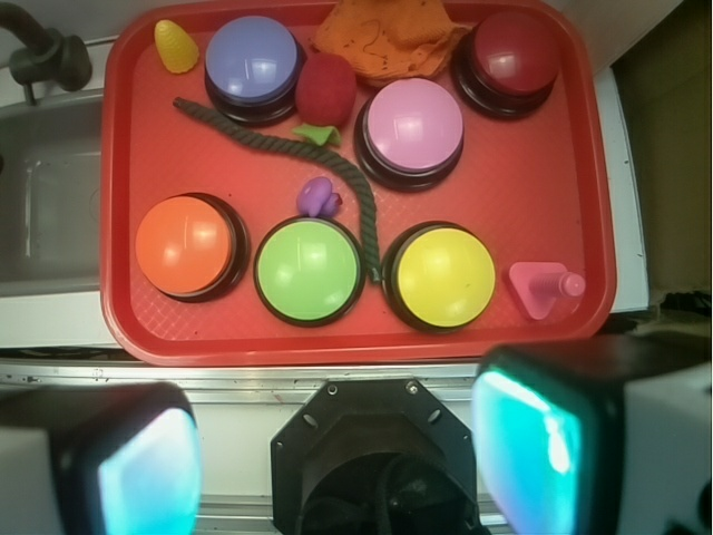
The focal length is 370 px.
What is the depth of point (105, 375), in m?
0.28
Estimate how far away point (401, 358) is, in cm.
28.1
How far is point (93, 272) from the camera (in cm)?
32.1
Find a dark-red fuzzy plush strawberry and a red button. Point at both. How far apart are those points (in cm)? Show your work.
Dark-red fuzzy plush strawberry: pixel (324, 87), depth ≈ 25.9 cm
Red button: pixel (515, 52), depth ≈ 26.6 cm
Offset across the image ≈ 14.8 cm
Depth offset = 26.6 − 25.9 = 0.7 cm
Total distance = √(offset across the image² + depth offset²) = √(14.8² + 0.7²) = 14.8 cm
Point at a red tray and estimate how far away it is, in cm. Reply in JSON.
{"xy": [123, 167], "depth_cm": 29.2}
